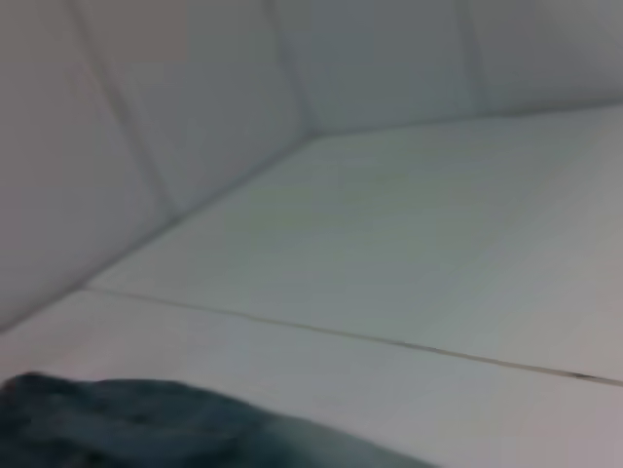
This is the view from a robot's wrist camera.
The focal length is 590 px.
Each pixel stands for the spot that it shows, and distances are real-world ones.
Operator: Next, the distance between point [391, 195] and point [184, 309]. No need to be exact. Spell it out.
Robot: twelve inches
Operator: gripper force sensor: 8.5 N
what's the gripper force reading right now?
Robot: the gripper force is reading 8.5 N.
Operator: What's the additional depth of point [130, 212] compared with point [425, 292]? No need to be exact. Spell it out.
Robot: fourteen inches
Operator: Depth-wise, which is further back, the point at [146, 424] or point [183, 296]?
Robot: point [183, 296]
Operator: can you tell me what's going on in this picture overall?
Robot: it's a blurry view of a plain corner where pale grey panels with darker seams meet a big whitish surface. a thin dark line runs across the whitish surface, and something dark blue-green and soft-looking pokes in at the bottom left.
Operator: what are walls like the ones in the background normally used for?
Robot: they're normally used to enclose or divide up a space.
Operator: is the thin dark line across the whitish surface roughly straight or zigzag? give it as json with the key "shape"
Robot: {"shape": "roughly straight"}
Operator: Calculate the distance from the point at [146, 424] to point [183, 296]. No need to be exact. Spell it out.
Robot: ten inches
